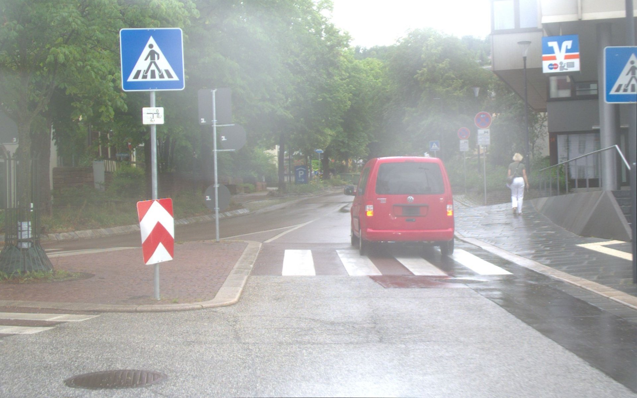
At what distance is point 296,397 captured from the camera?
793 cm

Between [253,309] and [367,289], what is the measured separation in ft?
8.56

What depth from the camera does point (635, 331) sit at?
37.0 feet

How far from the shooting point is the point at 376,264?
62.7 ft

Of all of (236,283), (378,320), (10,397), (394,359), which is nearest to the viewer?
(10,397)

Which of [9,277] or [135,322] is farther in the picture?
[9,277]

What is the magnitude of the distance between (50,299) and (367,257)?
8.45 metres

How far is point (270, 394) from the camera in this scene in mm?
8038

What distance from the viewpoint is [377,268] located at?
18.4m

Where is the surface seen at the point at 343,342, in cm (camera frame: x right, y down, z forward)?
(25, 137, 1062)

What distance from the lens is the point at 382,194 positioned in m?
20.0

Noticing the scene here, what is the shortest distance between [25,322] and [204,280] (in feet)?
13.5

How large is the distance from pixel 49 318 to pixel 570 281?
24.0ft

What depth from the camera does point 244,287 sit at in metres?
15.2

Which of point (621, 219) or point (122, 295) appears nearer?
point (122, 295)

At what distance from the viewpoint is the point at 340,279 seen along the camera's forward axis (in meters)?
16.6

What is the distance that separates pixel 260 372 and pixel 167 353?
1.28 metres

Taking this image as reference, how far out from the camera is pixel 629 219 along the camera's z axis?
71.8 ft

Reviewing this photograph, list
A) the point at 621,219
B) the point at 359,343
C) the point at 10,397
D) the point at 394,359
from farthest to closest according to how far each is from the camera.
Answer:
1. the point at 621,219
2. the point at 359,343
3. the point at 394,359
4. the point at 10,397

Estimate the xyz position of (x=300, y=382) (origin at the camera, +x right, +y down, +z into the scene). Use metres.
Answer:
(-0.12, 1.41, 8.57)

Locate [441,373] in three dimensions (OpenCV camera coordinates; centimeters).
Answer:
(99, 140, 896)

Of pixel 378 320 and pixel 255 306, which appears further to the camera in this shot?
pixel 255 306

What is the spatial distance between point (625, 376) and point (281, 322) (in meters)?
4.26
